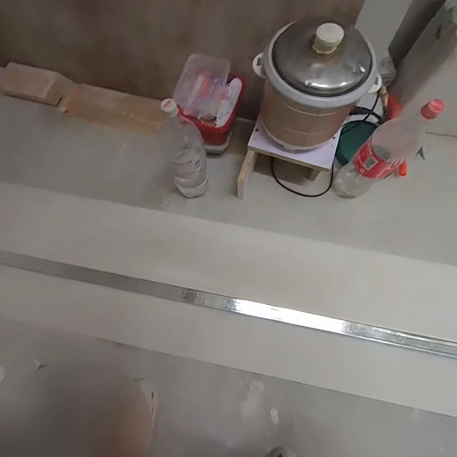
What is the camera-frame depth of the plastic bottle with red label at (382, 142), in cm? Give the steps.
Opposite edges: (338, 196), (441, 100)
Physical size parallel to the image plane: about 35.6 cm
Size in pixels = sqrt((441 - 338)^2 + (196 - 100)^2) = 141 px
Focal length: about 240 px
Depth = focal length * physical size / size in pixels = 240 * 35.6 / 141 = 60.6 cm
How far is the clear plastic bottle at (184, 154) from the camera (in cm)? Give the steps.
Opposite edges: (172, 99), (190, 198)
Physical size parallel to the image plane: about 25.2 cm
Size in pixels = sqrt((190 - 172)^2 + (198 - 99)^2) = 101 px
Depth = focal length * physical size / size in pixels = 240 * 25.2 / 101 = 59.9 cm
